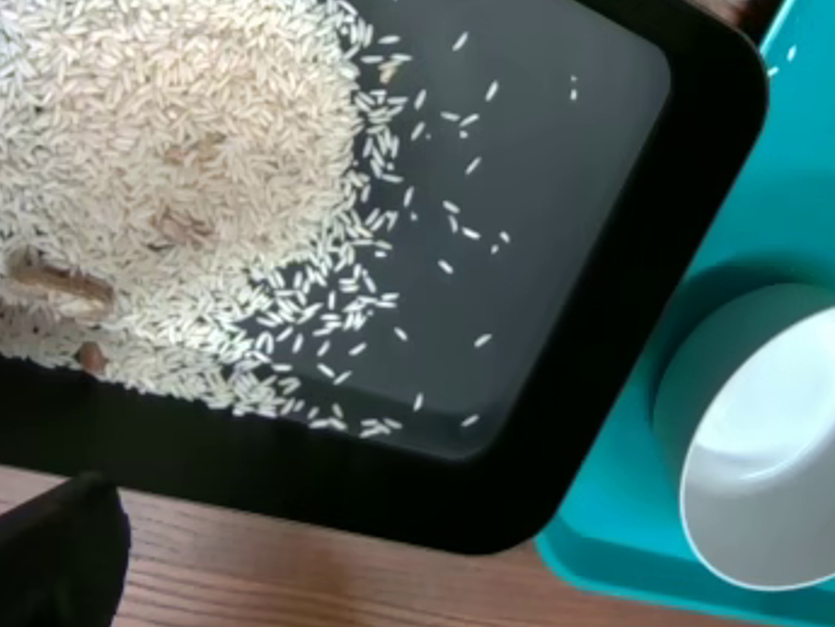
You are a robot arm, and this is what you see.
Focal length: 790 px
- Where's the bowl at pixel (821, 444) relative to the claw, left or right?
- Easy: right.
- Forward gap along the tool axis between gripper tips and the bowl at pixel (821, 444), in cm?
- Approximately 19.4 cm.
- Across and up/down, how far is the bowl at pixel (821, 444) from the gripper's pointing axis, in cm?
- It's 13.6 cm right and 15.5 cm down.
